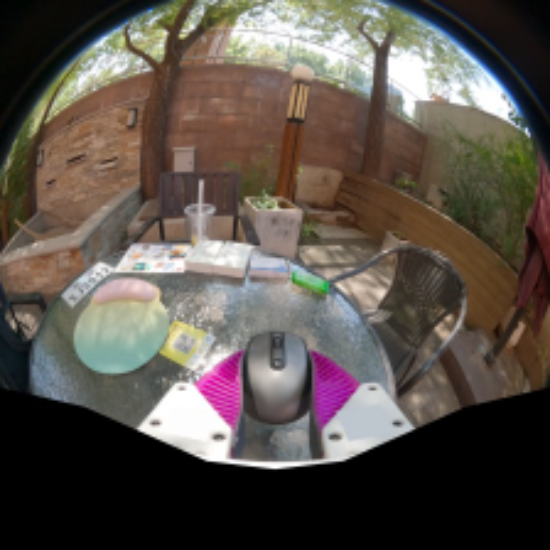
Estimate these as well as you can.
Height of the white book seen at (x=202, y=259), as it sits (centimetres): 3.4
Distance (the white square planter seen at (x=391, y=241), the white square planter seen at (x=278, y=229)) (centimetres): 146.8
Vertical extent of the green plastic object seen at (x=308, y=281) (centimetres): 2.2
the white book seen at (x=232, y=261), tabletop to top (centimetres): 3.3
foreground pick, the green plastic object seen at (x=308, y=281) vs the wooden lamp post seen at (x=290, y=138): green plastic object
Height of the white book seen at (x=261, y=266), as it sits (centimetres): 2.3
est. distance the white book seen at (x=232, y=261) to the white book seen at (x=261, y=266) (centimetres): 7.4
